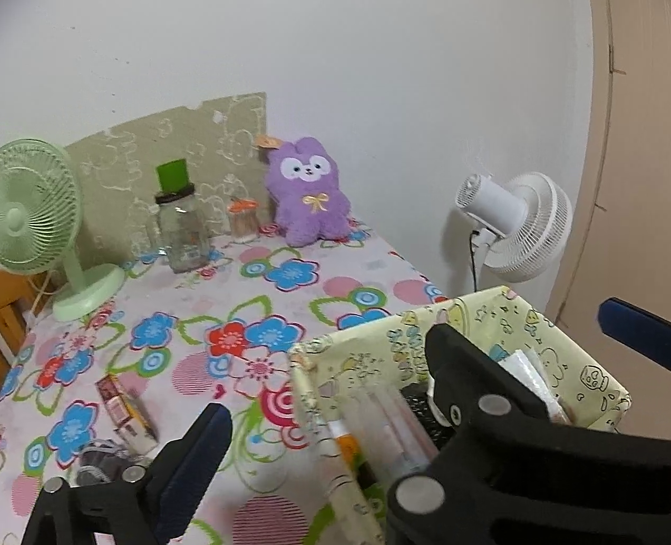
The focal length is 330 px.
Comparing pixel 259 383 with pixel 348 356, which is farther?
pixel 259 383

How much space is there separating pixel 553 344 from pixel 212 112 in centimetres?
63.3

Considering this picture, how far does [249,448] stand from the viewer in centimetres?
23.5

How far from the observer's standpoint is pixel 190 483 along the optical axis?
0.239ft

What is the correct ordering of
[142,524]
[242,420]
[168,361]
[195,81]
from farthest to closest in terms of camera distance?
[195,81] → [168,361] → [242,420] → [142,524]

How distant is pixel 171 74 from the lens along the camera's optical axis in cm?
46.7

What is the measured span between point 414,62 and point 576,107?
2.157 ft

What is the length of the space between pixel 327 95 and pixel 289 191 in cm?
23.3

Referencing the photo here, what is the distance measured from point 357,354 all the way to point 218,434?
0.439 ft

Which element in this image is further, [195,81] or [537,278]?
[537,278]

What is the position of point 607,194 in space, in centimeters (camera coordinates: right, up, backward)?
(88.9, 30.4, -77.8)

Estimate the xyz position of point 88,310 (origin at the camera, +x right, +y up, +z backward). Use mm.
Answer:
(-420, -47, -432)

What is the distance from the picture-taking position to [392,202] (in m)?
0.757

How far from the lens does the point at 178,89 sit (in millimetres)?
488

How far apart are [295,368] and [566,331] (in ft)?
4.298

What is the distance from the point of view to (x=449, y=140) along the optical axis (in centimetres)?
72.2

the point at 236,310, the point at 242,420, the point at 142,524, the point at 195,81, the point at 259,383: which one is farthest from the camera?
the point at 195,81

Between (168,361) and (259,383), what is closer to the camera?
(259,383)

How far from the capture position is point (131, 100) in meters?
0.459

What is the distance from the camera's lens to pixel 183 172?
0.459 meters

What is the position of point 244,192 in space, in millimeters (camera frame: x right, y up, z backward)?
(-185, 165, -632)

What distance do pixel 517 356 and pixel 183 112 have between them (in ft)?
2.100

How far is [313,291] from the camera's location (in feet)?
1.429
